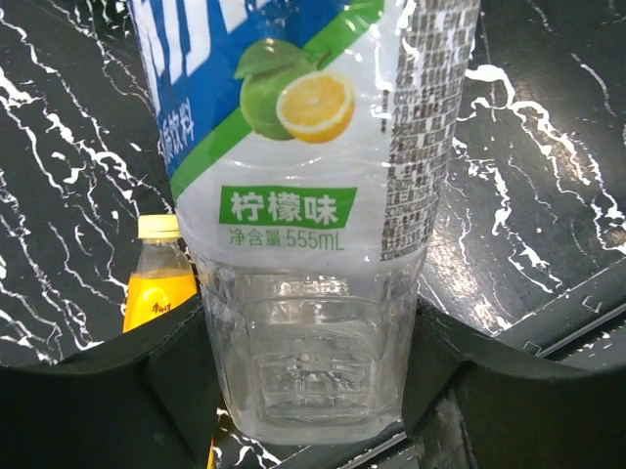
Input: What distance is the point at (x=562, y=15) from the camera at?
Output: 26.7 cm
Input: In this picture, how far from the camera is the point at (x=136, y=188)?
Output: 31.3 cm
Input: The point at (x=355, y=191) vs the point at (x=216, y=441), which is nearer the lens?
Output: The point at (x=355, y=191)
